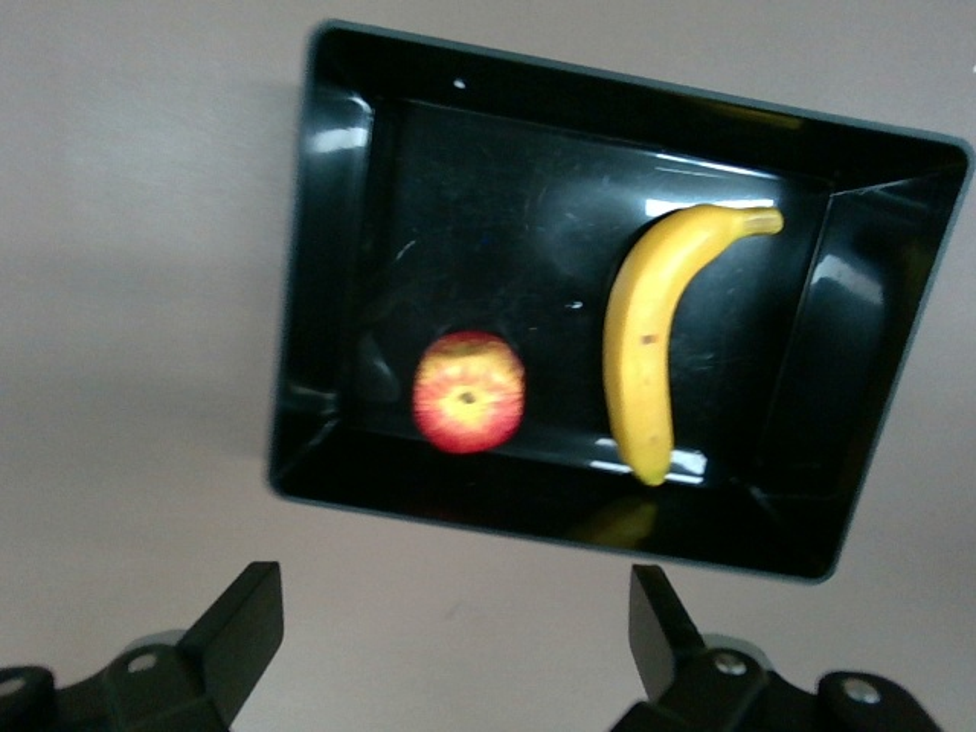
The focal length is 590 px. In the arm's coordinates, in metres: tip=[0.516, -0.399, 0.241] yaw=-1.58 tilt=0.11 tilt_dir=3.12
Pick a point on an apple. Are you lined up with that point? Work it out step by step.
Apple: at (468, 380)
Where the gripper would land: (475, 418)
Error right in the picture ≈ -0.003 m
Error up in the picture ≈ 0.022 m
Picture right, in the arm's axes = (cos(yaw), sin(yaw)) = (cos(-1.58), sin(-1.58)) = (-0.009, -1.000)
Picture up, in the arm's axes = (-sin(yaw), cos(yaw)) = (1.000, -0.009)
Move = error right × picture right + error up × picture up = -0.003 × (-0.009, -1.000) + 0.022 × (1.000, -0.009) = (0.022, 0.003) m
New position = tip + move = (0.516, -0.399) + (0.022, 0.003) = (0.538, -0.396) m
Length of the move = √(0.022² + 0.003²) = 0.022 m
Lined up (within 0.02 m)? 0.022 ≥ 0.02, so no
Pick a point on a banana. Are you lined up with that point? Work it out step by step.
Banana: at (690, 237)
Where the gripper would land: (475, 418)
Error right in the picture ≈ 0.127 m
Error up in the picture ≈ 0.100 m
Picture right, in the arm's axes = (cos(yaw), sin(yaw)) = (cos(-1.58), sin(-1.58)) = (-0.009, -1.000)
Picture up, in the arm's axes = (-sin(yaw), cos(yaw)) = (1.000, -0.009)
Move = error right × picture right + error up × picture up = 0.127 × (-0.009, -1.000) + 0.100 × (1.000, -0.009) = (0.099, -0.128) m
New position = tip + move = (0.516, -0.399) + (0.099, -0.128) = (0.615, -0.527) m
Length of the move = √(0.099² + (-0.128)²) = 0.162 m
Lined up (within 0.02 m)? 0.162 ≥ 0.02, so no
